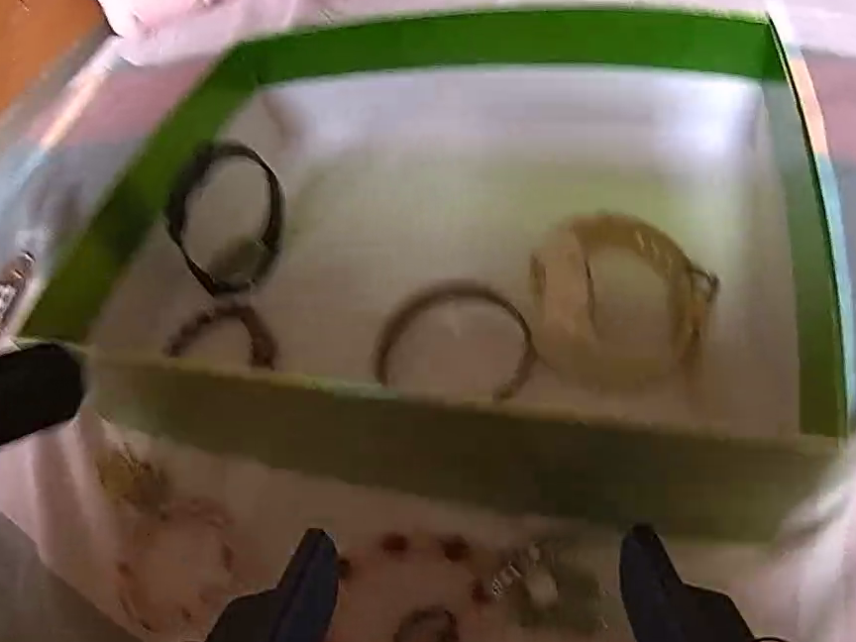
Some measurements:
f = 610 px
Q1. camera to the green-walled box at (492, 33) distance pls
A rough figure will do. Answer in a sentence.
A1. I'd say 25 cm.

Q2. Say the depth of the pale gold watch at (615, 309). A rough figure will do. Answer in a sentence.
A2. It's roughly 23 cm from the lens.

Q3. How wide should I open the fingers to get around the pale gold watch at (615, 309)? A rough figure will do. Tell me briefly.
A3. 6 cm

Q4. Estimate depth: the black watch at (224, 226). A rough figure will do. Answer in a sentence.
A4. It's 30 cm away.

